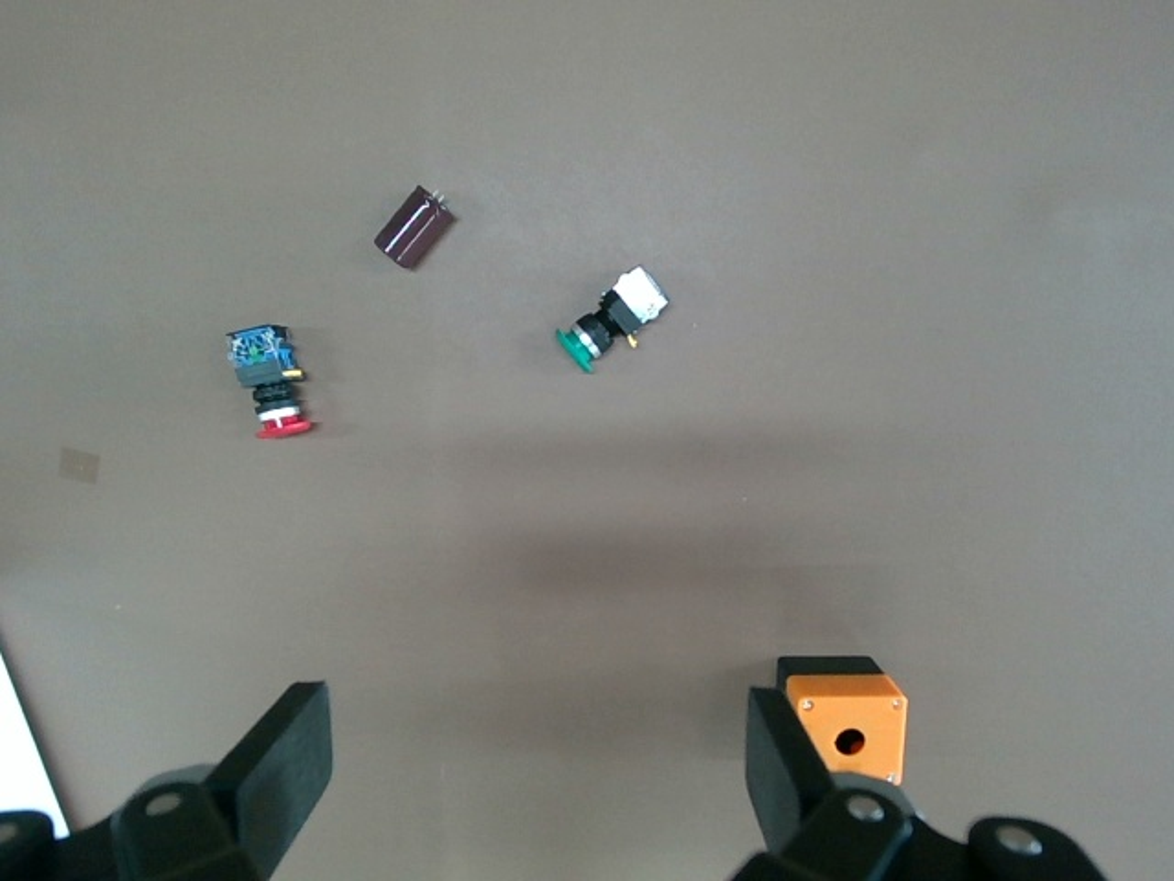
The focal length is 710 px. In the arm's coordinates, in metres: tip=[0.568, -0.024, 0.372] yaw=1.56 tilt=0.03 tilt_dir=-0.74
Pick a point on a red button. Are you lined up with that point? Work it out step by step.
Red button: pixel (276, 386)
Going straight down, the gripper lands at: (581, 455)
Offset right in the picture ≈ -0.219 m
Offset up in the picture ≈ 0.056 m
Picture right, in the arm's axes = (cos(yaw), sin(yaw)) = (cos(1.56), sin(1.56)) = (0.011, 1.000)
Picture up, in the arm's axes = (-sin(yaw), cos(yaw)) = (-1.000, 0.011)
Move = offset right × picture right + offset up × picture up = -0.219 × (0.011, 1.000) + 0.056 × (-1.000, 0.011) = (-0.058, -0.218) m
Goal = tip + move = (0.568, -0.024) + (-0.058, -0.218) = (0.510, -0.242) m
Distance to move = √((-0.058)² + (-0.218)²) = 0.226 m
Lined up (within 0.02 m)? 0.226 ≥ 0.02, so no
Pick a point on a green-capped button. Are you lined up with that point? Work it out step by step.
Green-capped button: pixel (611, 318)
Going straight down, the gripper lands at: (581, 455)
Offset right in the picture ≈ 0.023 m
Offset up in the picture ≈ 0.100 m
Picture right, in the arm's axes = (cos(yaw), sin(yaw)) = (cos(1.56), sin(1.56)) = (0.011, 1.000)
Picture up, in the arm's axes = (-sin(yaw), cos(yaw)) = (-1.000, 0.011)
Move = offset right × picture right + offset up × picture up = 0.023 × (0.011, 1.000) + 0.100 × (-1.000, 0.011) = (-0.100, 0.024) m
Goal = tip + move = (0.568, -0.024) + (-0.100, 0.024) = (0.468, 0.000) m
Distance to move = √((-0.100)² + 0.024²) = 0.103 m
Lined up (within 0.02 m)? 0.103 ≥ 0.02, so no
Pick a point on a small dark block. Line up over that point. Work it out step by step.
Small dark block: pixel (417, 224)
Going straight down, the gripper lands at: (581, 455)
Offset right in the picture ≈ -0.110 m
Offset up in the picture ≈ 0.165 m
Picture right, in the arm's axes = (cos(yaw), sin(yaw)) = (cos(1.56), sin(1.56)) = (0.011, 1.000)
Picture up, in the arm's axes = (-sin(yaw), cos(yaw)) = (-1.000, 0.011)
Move = offset right × picture right + offset up × picture up = -0.110 × (0.011, 1.000) + 0.165 × (-1.000, 0.011) = (-0.166, -0.108) m
Goal = tip + move = (0.568, -0.024) + (-0.166, -0.108) = (0.402, -0.132) m
Distance to move = √((-0.166)² + (-0.108)²) = 0.198 m
Lined up before the move (within 0.02 m)? 0.198 ≥ 0.02, so no
